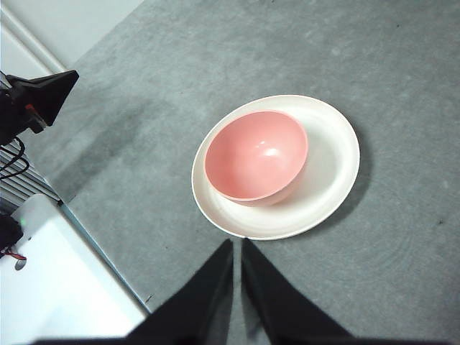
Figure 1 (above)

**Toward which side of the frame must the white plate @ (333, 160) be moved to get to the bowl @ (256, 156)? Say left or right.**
left

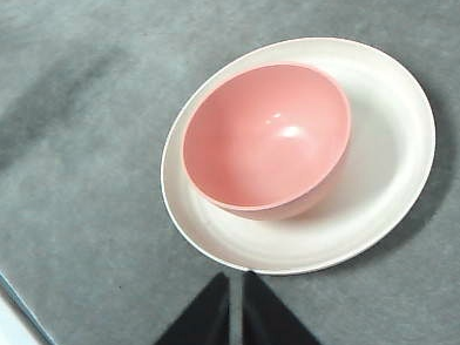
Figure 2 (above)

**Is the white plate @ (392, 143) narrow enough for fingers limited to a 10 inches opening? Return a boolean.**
true

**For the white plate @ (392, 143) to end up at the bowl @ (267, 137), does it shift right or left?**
left

